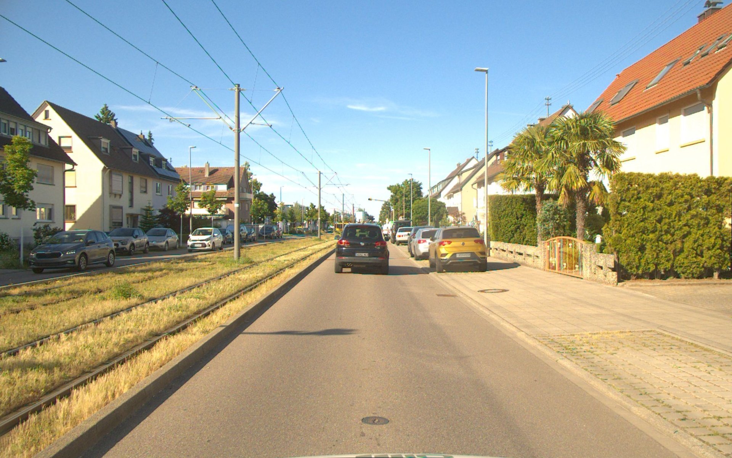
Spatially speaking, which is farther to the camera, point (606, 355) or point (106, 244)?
point (106, 244)

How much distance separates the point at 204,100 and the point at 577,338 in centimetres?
2092

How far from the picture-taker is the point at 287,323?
32.0 feet

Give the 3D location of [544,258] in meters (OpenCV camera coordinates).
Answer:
(5.78, 1.08, 20.68)

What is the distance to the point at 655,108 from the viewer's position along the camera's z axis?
25493 millimetres

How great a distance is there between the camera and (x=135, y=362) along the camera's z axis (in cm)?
673

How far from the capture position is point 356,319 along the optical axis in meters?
10.4

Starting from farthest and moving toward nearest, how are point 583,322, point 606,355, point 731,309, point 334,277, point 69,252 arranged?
point 69,252, point 334,277, point 731,309, point 583,322, point 606,355

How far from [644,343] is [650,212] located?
827 centimetres

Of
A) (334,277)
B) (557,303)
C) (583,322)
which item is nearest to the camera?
(583,322)

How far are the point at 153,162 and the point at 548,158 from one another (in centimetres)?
5564

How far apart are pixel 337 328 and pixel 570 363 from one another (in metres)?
3.57

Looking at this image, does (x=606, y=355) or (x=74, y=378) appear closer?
(x=74, y=378)

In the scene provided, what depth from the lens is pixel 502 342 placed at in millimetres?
8508

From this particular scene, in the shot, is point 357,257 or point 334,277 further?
point 357,257

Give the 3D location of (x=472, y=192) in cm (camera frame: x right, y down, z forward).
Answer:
(1294, -404, 7921)

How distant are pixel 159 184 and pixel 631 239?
60.8 m

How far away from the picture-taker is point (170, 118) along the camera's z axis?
84.9ft

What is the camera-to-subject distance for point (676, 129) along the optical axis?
23.8 m

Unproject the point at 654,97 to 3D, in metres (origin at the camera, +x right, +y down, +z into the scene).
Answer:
(11.68, -5.02, 25.42)

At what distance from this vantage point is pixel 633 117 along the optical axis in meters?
27.5

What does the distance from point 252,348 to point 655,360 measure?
15.8ft

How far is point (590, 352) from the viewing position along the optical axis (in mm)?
7654
